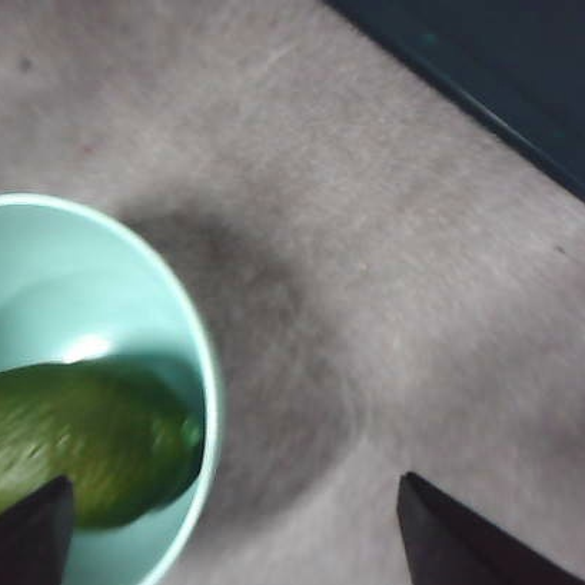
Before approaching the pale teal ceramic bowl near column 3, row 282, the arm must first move 3.0 inches left and 0.5 inches up.
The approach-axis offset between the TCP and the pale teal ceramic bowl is 4.0 inches.
